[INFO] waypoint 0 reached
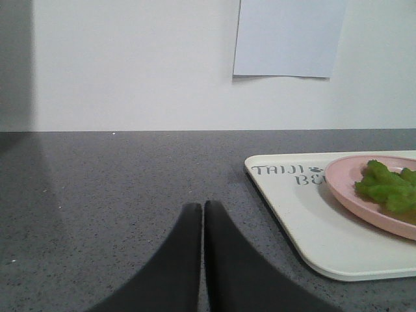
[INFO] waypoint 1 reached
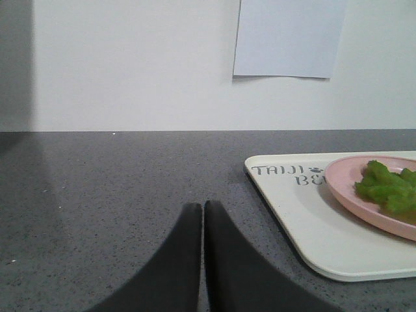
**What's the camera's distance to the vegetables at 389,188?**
0.373 m.

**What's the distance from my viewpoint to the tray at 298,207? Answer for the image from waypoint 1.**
0.381 m.

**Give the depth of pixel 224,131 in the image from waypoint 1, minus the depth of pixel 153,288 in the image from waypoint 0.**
0.608 m.

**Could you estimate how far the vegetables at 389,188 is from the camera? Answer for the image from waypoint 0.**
0.373 m.

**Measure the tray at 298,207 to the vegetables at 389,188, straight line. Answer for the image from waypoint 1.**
0.104 m.

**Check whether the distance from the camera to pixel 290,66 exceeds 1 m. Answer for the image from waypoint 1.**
Nope.

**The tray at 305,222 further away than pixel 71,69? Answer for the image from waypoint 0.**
Nope.

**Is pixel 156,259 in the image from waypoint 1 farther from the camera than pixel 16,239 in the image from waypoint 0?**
Nope.

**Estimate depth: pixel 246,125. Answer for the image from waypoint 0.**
0.693 m.

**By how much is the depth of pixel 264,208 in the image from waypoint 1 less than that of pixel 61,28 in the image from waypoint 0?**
0.207 m.

